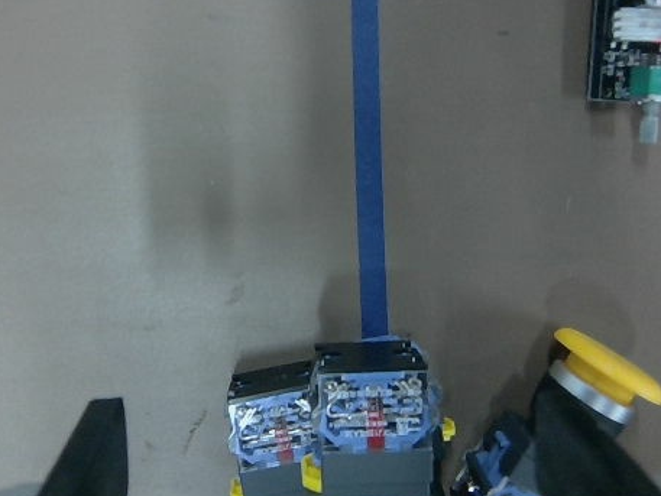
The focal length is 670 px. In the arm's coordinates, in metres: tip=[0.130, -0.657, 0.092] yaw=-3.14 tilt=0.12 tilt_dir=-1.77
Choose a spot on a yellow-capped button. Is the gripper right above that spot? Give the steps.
Yellow-capped button: pixel (618, 378)
Spot straight below the gripper: (310, 353)
Gap right in the image ≈ 0.102 m
Gap up in the image ≈ -0.013 m
Image right, in the arm's axes = (cos(yaw), sin(yaw)) = (cos(-3.14), sin(-3.14)) = (-1.000, -0.002)
Image up, in the arm's axes = (-sin(yaw), cos(yaw)) = (0.002, -1.000)
Move = gap right × image right + gap up × image up = 0.102 × (-1.000, -0.002) + (-0.013) × (0.002, -1.000) = (-0.102, 0.013) m
Goal = tip + move = (0.130, -0.657) + (-0.102, 0.013) = (0.028, -0.644) m
Distance to move = √((-0.102)² + 0.013²) = 0.103 m
Lined up (within 0.02 m)? 0.103 ≥ 0.02, so no
